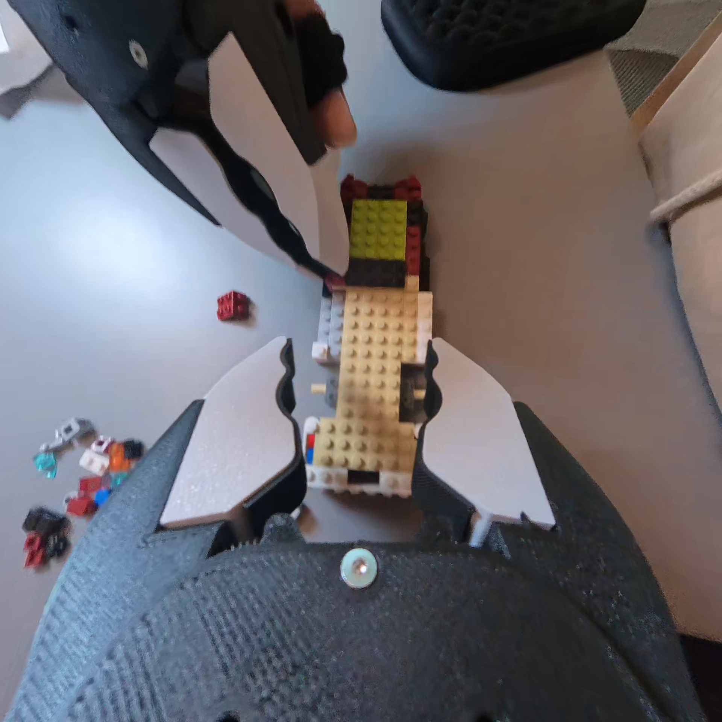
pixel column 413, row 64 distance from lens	0.221 m.
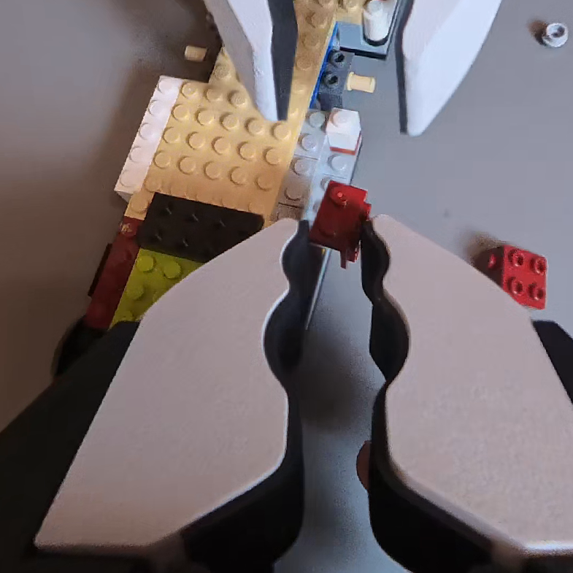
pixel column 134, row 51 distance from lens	0.214 m.
